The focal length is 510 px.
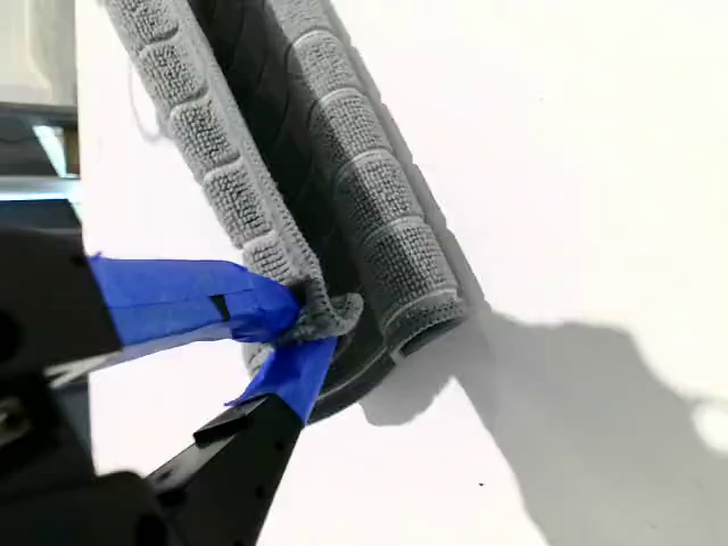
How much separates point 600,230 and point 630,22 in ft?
0.158

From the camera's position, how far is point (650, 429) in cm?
12.9

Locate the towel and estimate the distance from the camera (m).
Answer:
(342, 171), 0.152 m

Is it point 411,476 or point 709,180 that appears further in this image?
point 411,476

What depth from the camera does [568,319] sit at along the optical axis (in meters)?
0.140

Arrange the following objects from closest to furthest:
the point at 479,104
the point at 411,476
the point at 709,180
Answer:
the point at 709,180 < the point at 479,104 < the point at 411,476

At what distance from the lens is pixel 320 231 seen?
0.168 m

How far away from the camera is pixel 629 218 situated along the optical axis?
0.409ft

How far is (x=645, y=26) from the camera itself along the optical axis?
115mm

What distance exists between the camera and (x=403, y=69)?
0.555 ft

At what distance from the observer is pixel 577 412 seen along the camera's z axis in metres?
0.143

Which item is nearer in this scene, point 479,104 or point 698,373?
point 698,373

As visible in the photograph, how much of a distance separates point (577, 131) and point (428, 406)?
10.4 centimetres

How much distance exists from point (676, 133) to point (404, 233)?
0.069 meters

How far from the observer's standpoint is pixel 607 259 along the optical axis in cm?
13.0

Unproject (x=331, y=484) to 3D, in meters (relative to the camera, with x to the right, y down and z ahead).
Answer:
(-0.016, 0.096, 0.233)

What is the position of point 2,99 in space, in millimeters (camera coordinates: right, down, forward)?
(-1116, -529, 1567)

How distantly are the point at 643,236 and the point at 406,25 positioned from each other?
0.321ft
